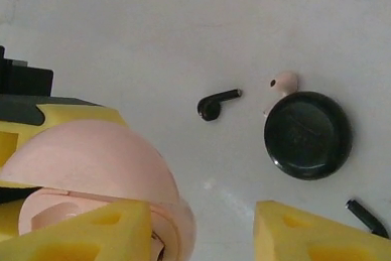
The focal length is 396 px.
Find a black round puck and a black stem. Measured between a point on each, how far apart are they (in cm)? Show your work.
Black round puck: pixel (308, 133), depth: about 21.4 cm
Black stem: pixel (366, 216), depth: about 20.7 cm
Gap across the image: about 5.1 cm
Depth gap = 21.4 - 20.7 = 0.7 cm
Distance = sqrt(gap across the image^2 + depth gap^2) = sqrt(5.1^2 + 0.7^2) = 5.1 cm
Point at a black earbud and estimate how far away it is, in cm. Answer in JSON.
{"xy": [218, 103], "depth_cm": 27.0}
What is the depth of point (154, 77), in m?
0.312
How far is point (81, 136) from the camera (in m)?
0.093
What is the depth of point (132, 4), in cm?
33.5
